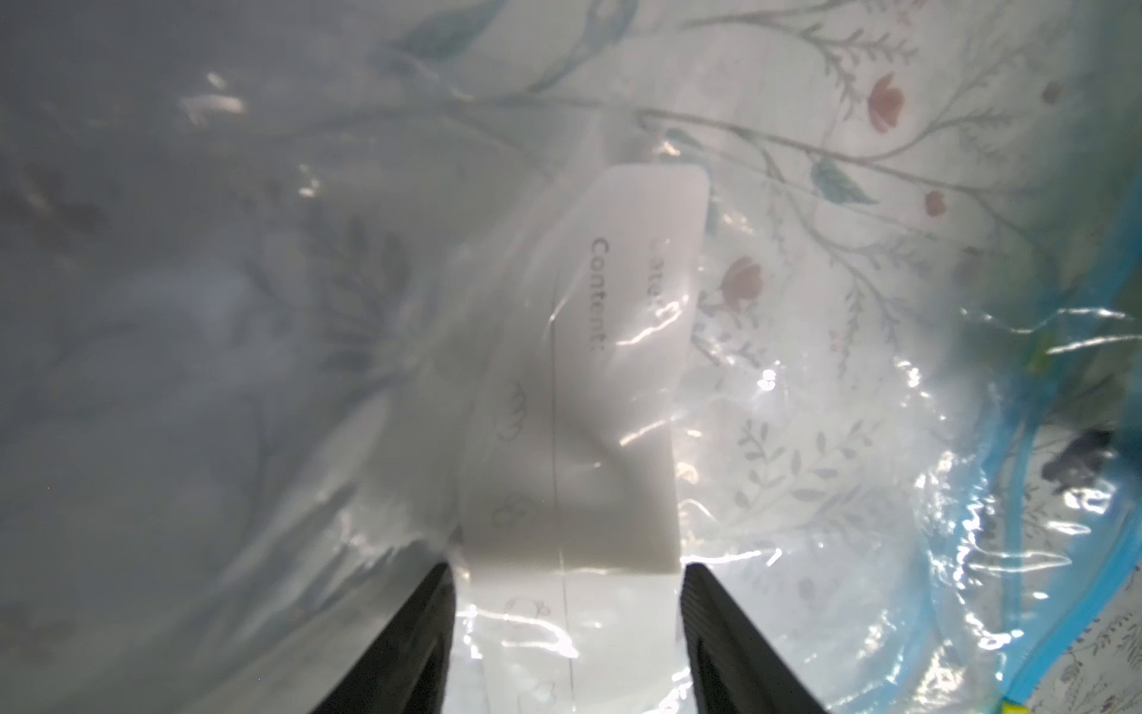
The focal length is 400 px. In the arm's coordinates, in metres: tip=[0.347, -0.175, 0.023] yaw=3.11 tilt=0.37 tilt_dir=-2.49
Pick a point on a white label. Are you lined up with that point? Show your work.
White label: pixel (568, 504)
Spot straight below the gripper: (565, 566)
Offset right in the image ~ 0.000 m
Offset up in the image ~ 0.016 m
Image right, in the arm's axes = (cos(yaw), sin(yaw)) = (cos(3.11), sin(3.11)) = (-1.000, 0.032)
Image up, in the arm's axes = (-sin(yaw), cos(yaw)) = (-0.032, -1.000)
Move = offset right * image right + offset up * image up = 0.000 * (-1.000, 0.032) + 0.016 * (-0.032, -1.000) = (-0.001, -0.016) m
Target = tip + move = (0.347, -0.175) + (-0.001, -0.016) = (0.346, -0.191) m
Distance to move = sqrt((-0.001)**2 + (-0.016)**2) = 0.016 m
Lined up (within 0.02 m)? 0.016 < 0.02, so yes
